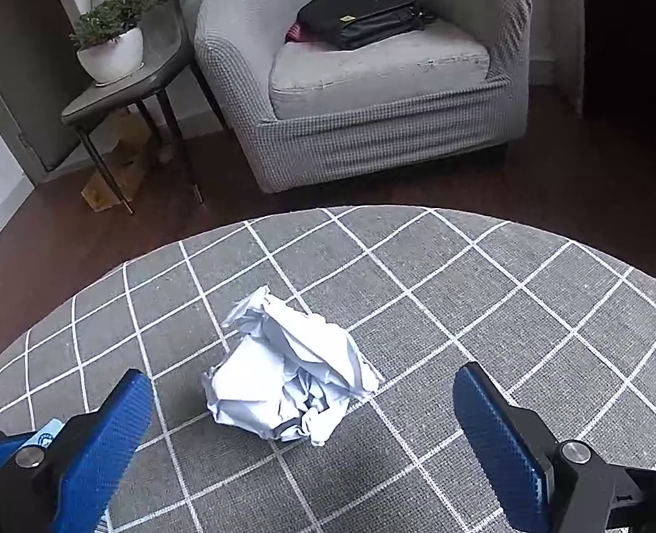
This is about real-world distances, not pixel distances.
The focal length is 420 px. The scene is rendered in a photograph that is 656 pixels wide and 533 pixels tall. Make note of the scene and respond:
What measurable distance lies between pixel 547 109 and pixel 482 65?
0.569m

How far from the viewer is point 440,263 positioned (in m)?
0.187

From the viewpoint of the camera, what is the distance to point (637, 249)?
72.8cm

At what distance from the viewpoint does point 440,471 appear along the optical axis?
0.125 meters

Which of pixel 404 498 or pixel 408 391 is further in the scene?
pixel 408 391

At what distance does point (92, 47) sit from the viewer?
94.4cm

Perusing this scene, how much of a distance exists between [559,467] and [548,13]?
5.028 feet

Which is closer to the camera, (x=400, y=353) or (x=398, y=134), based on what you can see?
(x=400, y=353)

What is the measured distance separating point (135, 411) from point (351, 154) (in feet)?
2.829

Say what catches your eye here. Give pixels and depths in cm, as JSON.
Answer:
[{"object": "potted plant", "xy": [114, 34], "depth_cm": 91.7}, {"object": "crumpled white paper ball", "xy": [290, 382], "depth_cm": 11.8}, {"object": "black bag", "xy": [357, 14], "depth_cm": 88.4}, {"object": "grey armchair", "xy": [370, 67], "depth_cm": 77.1}]

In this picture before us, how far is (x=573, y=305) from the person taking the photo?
15.4cm

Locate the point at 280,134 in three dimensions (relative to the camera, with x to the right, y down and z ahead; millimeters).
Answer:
(-100, -281, 852)

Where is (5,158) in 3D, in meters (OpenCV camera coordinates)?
(-1.721, -0.571, 1.673)

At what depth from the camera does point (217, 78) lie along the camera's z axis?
0.747 m

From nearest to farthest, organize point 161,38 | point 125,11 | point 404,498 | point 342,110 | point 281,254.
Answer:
point 404,498 → point 281,254 → point 342,110 → point 125,11 → point 161,38

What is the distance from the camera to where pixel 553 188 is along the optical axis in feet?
2.996

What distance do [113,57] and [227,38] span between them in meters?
0.590

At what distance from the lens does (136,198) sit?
4.536ft
